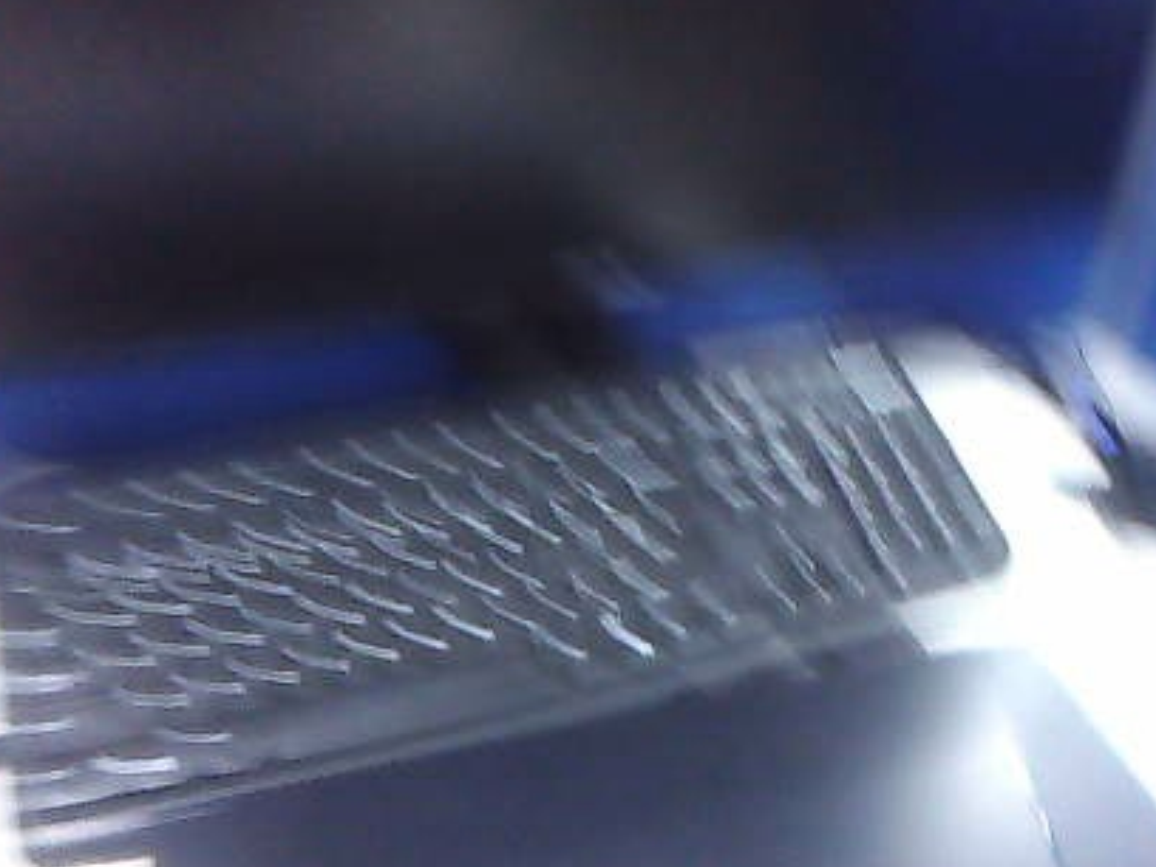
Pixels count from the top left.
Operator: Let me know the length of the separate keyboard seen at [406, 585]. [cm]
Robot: 41.9 cm
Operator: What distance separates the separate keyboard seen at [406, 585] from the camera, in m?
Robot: 0.516 m
